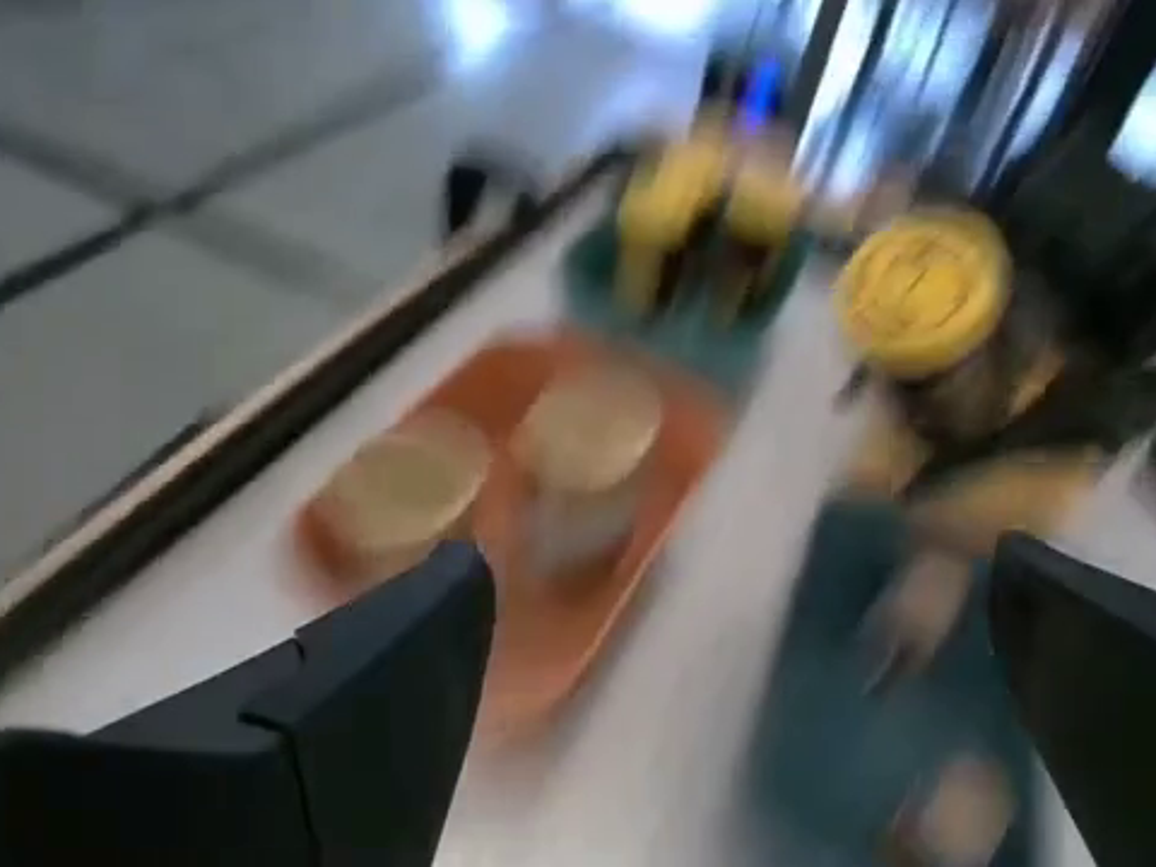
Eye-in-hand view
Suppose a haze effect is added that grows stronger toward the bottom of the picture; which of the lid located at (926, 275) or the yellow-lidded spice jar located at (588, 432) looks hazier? the yellow-lidded spice jar
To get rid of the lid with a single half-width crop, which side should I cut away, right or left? right
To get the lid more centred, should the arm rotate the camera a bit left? no
